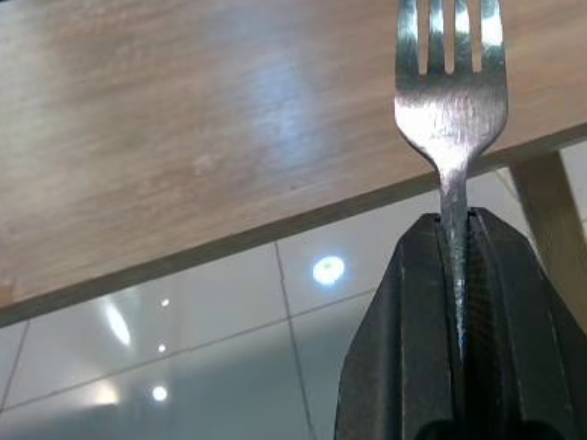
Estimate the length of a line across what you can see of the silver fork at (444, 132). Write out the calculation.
Physical span ~ 2.0 cm
Edge pixels: (402, 135), (500, 130)
Span in pixels = sqrt((500 - 402)**2 + (135 - 130)**2) = 98 px
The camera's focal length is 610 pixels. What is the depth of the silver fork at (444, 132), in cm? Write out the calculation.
Distance = focal length * physical span / span in pixels = 610 * 2.0 / 98 = 12.4 cm
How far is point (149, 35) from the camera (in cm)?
59.6
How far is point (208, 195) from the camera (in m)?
0.342
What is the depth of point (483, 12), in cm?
13.6
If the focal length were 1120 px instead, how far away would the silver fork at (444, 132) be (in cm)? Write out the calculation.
Distance = focal length * physical span / span in pixels = 1120 * 2.0 / 98 = 22.9 cm
